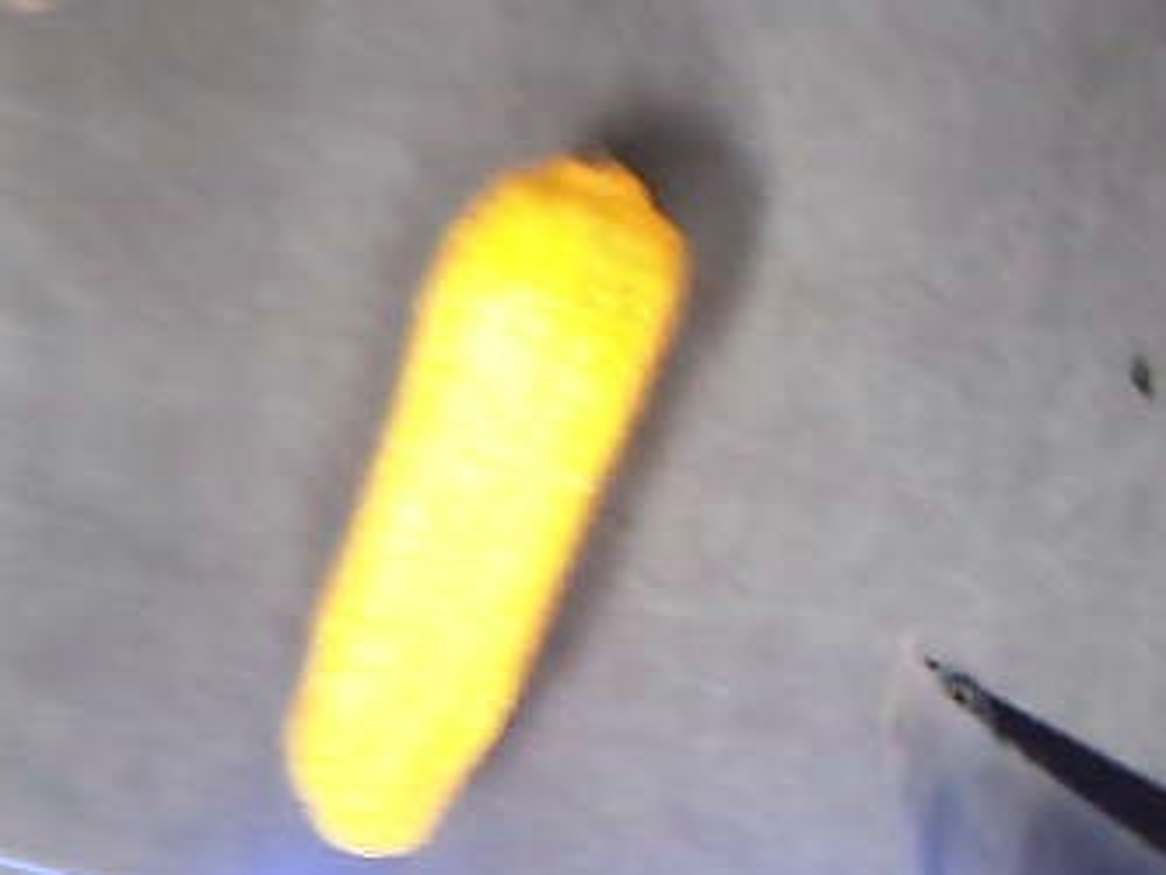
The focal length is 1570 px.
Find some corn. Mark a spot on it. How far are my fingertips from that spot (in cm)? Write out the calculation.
Where the fingertips would meet: at (390, 691), depth: about 13.4 cm
Corn: at (554, 285), depth: about 25.8 cm
Ahead = object depth - fingertip depth = 25.8 - 13.4 = 12.4 cm
Right of the fingertips: about 2.7 cm
Down from the fingertips: about -4.3 cm
Straight-line distance = sqrt(ahead^2 + right^2 + down^2) = sqrt(12.4^2 + 2.7^2 + (-4.3)^2) = 13.4 cm
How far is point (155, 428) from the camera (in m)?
0.346
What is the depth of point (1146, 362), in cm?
25.3
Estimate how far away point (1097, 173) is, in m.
0.256
